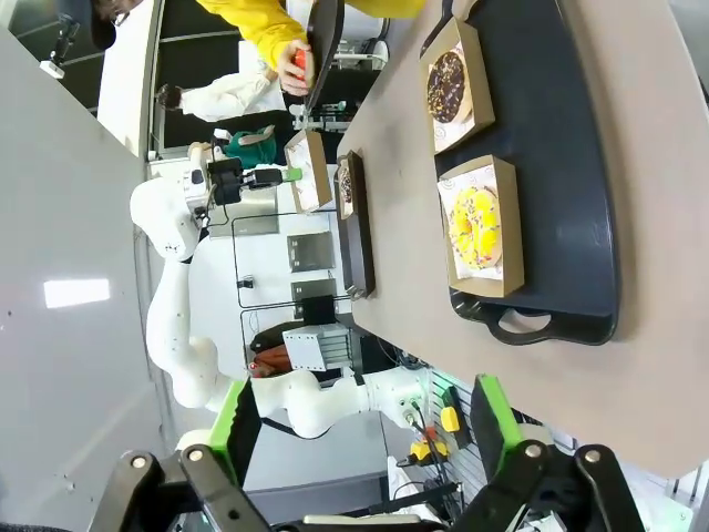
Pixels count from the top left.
I want to know how far the spot at pixel (218, 194) is from the spot at pixel (431, 469).
[a] 92.4 cm
[b] 161.9 cm
[a]
So how far is the spot at pixel (271, 154) from the spot at pixel (335, 491)?
[a] 91.8 cm
[b] 394.6 cm
[c] 818.4 cm
[d] 190.3 cm
[b]
How far does the spot at pixel (431, 469) lie from the point of view of this shot?
[a] 105.7 cm
[b] 300.1 cm
[c] 505.6 cm
[d] 178.1 cm
[a]
Range to the spot at pixel (271, 154)?
[a] 287.8 cm
[b] 185.2 cm
[a]
which one closer to camera, the spot at pixel (218, 194) or the spot at pixel (530, 55)?
[a] the spot at pixel (530, 55)
[b] the spot at pixel (218, 194)
[a]
